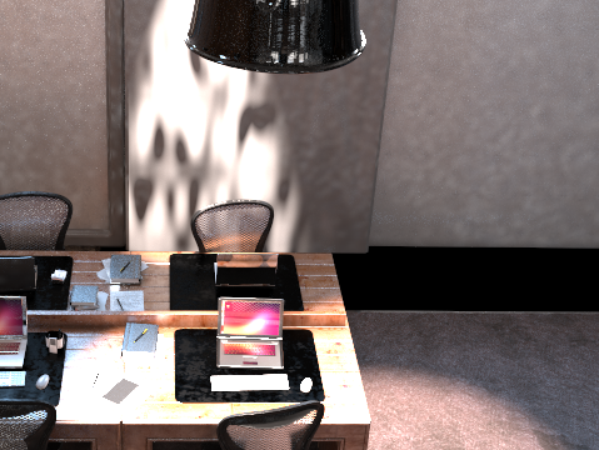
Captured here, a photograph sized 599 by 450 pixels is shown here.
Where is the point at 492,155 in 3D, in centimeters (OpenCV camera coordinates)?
(152, -55, 888)

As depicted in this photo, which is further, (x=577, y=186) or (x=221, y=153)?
(x=577, y=186)

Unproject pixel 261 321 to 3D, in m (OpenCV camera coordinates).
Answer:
(-0.23, 0.58, 6.66)

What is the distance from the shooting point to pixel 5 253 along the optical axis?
24.1 ft

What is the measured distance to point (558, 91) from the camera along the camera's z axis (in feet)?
28.4

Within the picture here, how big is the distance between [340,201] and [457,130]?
1.08 m

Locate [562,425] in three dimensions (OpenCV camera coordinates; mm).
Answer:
(1707, 1308, 7417)

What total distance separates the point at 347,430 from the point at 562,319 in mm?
2871

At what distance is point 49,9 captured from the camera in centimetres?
788

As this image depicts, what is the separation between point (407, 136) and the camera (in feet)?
28.6

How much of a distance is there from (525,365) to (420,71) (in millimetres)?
2301

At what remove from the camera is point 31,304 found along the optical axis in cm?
686

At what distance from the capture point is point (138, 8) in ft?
25.0

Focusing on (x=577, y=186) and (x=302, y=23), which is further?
(x=577, y=186)

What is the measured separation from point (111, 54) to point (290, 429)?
3477mm

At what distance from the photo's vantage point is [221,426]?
5679 mm

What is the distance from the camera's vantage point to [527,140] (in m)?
8.84

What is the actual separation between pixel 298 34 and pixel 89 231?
6.57 metres

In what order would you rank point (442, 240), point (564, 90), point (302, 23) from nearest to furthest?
point (302, 23) < point (564, 90) < point (442, 240)

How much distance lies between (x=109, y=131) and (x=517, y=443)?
3709 millimetres

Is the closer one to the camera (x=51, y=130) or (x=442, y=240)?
(x=51, y=130)

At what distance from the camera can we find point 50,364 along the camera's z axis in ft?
20.9

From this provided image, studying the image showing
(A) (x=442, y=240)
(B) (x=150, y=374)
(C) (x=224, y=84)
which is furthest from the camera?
(A) (x=442, y=240)
